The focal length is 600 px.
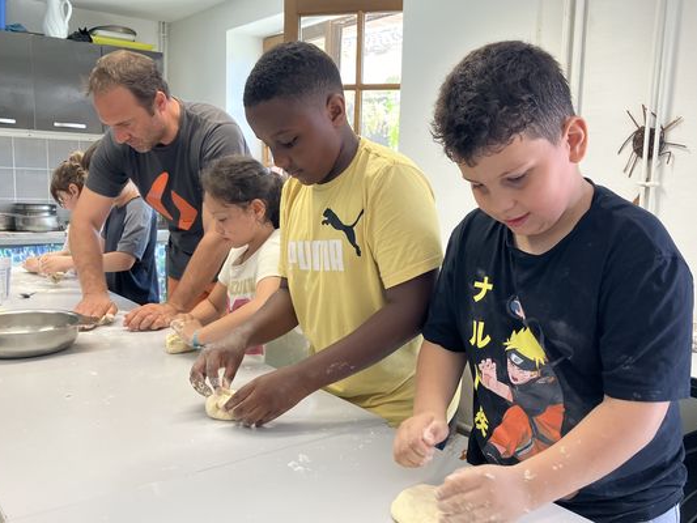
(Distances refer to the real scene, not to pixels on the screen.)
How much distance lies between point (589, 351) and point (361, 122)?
2681 mm

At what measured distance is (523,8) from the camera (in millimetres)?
2534

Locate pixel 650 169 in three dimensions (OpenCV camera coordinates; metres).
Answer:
(1.11, -0.34, 2.17)

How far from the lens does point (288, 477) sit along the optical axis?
0.79 m

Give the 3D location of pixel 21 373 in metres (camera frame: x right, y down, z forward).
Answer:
(-0.66, 0.22, 1.21)

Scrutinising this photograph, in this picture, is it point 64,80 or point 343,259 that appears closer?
point 343,259

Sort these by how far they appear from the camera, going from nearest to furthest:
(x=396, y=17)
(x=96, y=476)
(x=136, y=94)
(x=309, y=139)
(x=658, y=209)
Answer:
(x=96, y=476) → (x=309, y=139) → (x=136, y=94) → (x=658, y=209) → (x=396, y=17)

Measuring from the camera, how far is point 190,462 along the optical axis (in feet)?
2.72

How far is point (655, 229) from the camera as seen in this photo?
0.71 metres

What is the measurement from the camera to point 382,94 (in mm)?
3273

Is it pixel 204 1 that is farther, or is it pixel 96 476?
pixel 204 1

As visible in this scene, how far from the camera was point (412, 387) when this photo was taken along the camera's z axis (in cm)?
111

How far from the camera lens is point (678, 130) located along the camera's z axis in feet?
6.87

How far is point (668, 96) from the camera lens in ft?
6.90

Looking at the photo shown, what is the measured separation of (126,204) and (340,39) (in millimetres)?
1573

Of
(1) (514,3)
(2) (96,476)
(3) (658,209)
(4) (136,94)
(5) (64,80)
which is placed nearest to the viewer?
(2) (96,476)

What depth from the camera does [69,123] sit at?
4.40m

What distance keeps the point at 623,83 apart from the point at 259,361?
178 cm

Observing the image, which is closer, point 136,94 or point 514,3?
point 136,94

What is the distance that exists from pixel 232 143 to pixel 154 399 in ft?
2.98

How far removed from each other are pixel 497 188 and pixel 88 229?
1.63 metres

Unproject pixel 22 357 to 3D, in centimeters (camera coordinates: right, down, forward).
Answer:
(-71, 21, 130)

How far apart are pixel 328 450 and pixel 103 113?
122 cm
